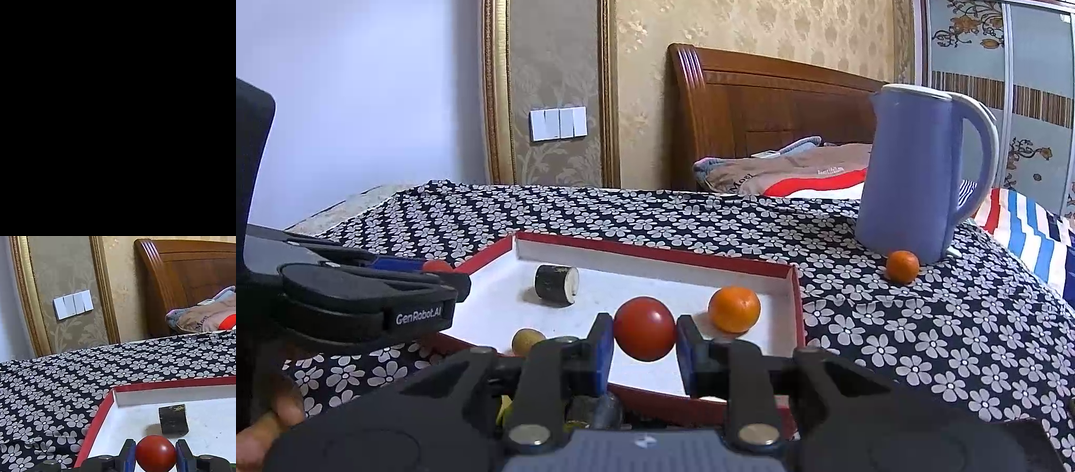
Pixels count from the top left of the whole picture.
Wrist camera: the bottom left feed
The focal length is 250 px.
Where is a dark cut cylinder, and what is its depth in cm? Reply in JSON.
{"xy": [173, 419], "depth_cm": 30.2}
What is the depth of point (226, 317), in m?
1.086
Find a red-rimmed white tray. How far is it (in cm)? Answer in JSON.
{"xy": [210, 380], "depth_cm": 36.2}
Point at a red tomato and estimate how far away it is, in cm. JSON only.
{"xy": [155, 458], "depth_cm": 13.4}
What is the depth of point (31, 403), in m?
0.451
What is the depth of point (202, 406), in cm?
36.1
